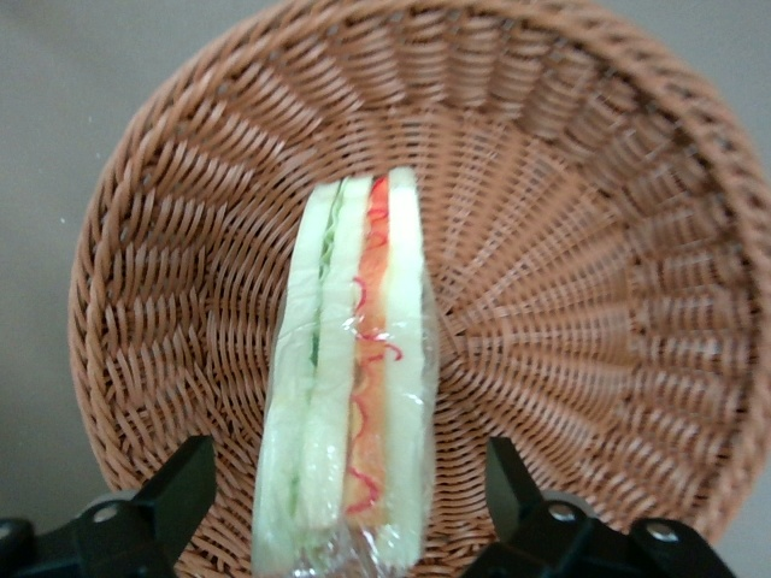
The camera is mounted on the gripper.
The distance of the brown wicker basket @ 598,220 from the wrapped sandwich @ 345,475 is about 0.165m.
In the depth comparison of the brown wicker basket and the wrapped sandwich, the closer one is the wrapped sandwich.
